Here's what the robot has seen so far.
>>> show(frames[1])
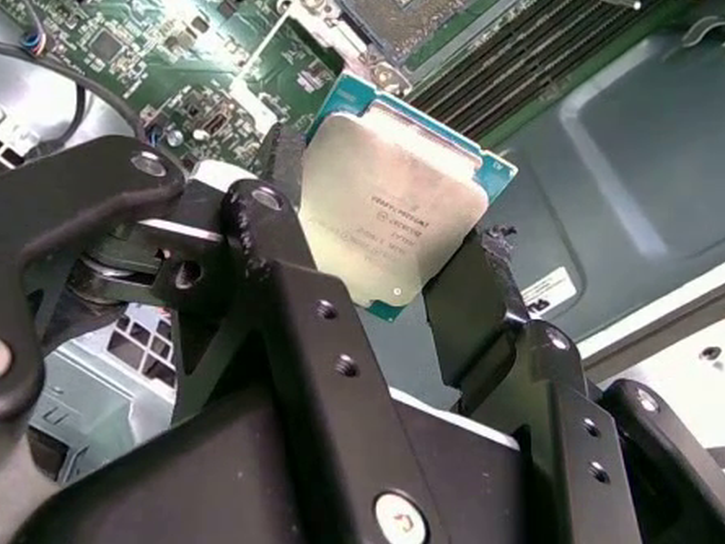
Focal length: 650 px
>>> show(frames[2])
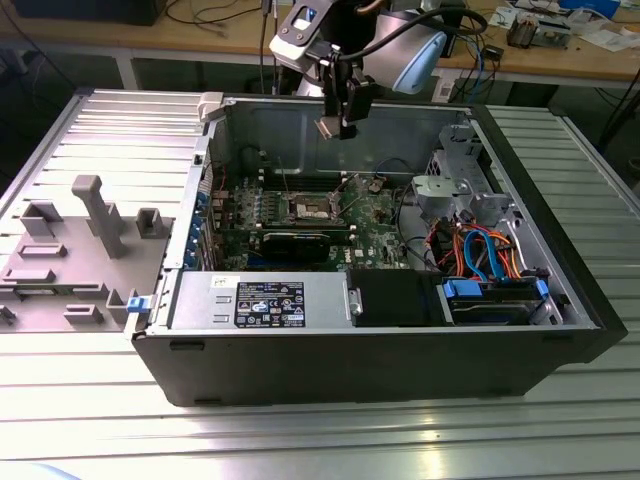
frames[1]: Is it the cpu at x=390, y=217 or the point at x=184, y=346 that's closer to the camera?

point at x=184, y=346

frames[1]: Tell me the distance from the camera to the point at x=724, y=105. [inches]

9.5

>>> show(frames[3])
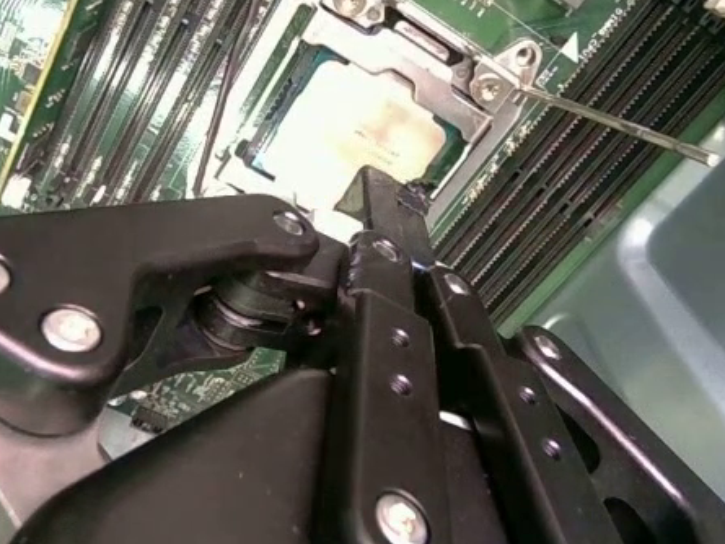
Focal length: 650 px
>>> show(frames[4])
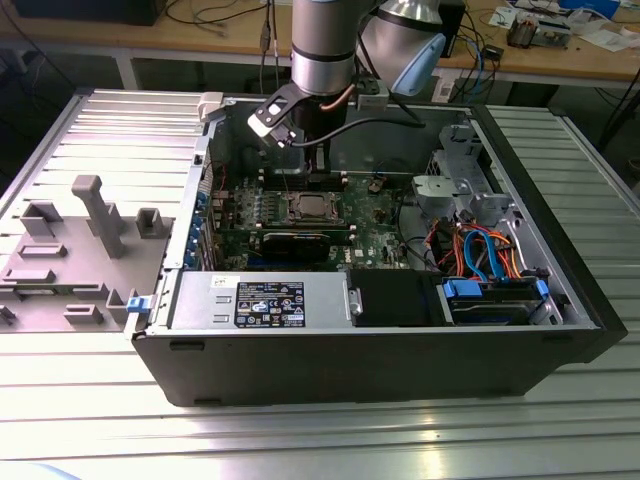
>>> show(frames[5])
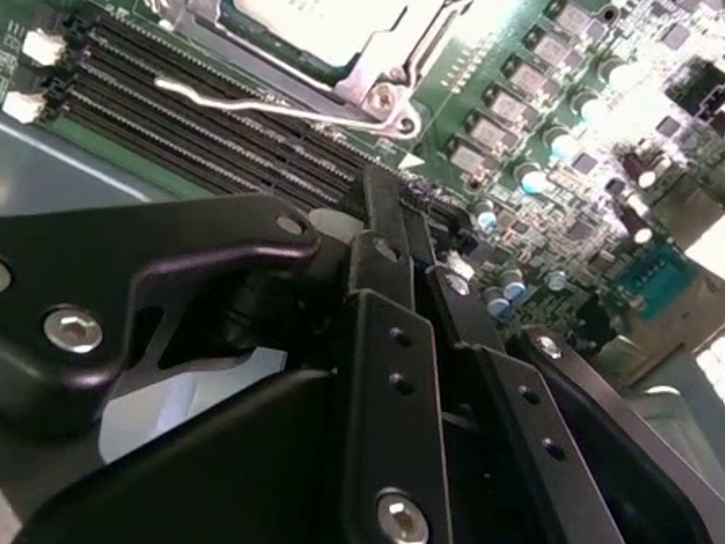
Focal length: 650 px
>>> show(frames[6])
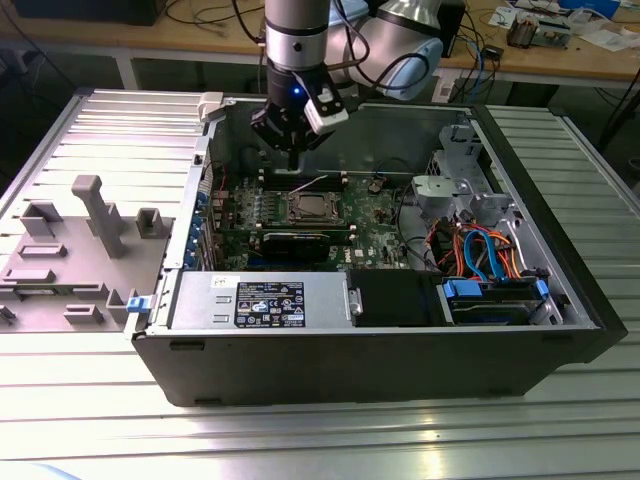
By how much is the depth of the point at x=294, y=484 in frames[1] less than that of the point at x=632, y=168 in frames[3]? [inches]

5.1

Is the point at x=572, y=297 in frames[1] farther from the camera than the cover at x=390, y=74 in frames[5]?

yep

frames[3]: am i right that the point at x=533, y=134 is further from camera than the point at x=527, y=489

yep

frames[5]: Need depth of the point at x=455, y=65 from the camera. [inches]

7.8

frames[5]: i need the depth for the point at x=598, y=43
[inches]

7.7

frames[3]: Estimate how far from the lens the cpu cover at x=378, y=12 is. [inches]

6.7

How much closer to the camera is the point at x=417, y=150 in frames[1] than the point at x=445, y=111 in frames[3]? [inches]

1.6

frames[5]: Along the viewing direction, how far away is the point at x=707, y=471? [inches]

7.4

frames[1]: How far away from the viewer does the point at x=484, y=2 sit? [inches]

11.0

